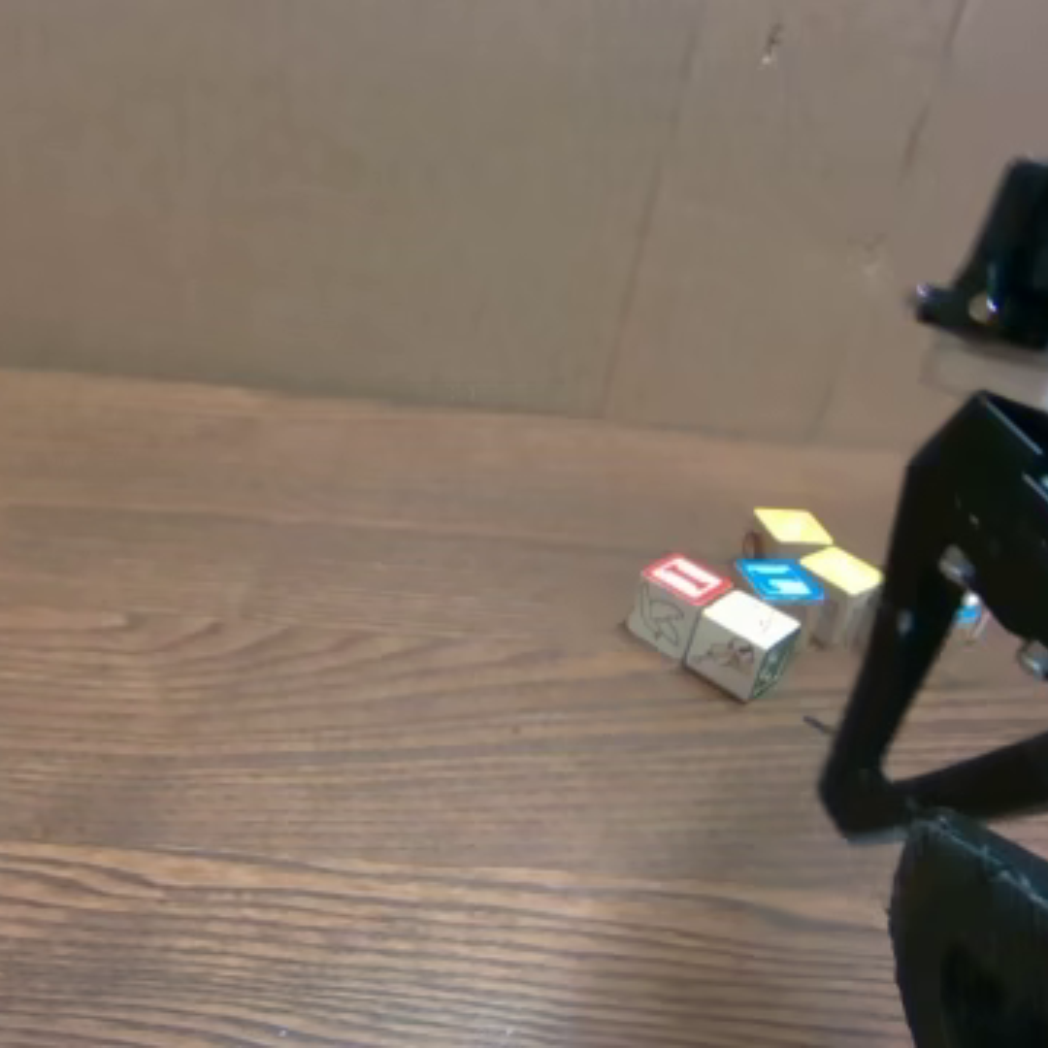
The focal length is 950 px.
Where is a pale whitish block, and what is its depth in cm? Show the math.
Position in the image: (740, 653)
Endpoints: (700, 623), (785, 669)
Apparent size = √((785 − 700)² + (669 − 623)²) = 97 px
Physical size ≈ 3.9 cm
Depth = focal length × physical size / apparent size = 950 × 3.9 / 97 = 38.2 cm
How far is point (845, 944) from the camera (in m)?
0.29
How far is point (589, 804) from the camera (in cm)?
33.1
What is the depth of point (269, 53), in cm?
53.3
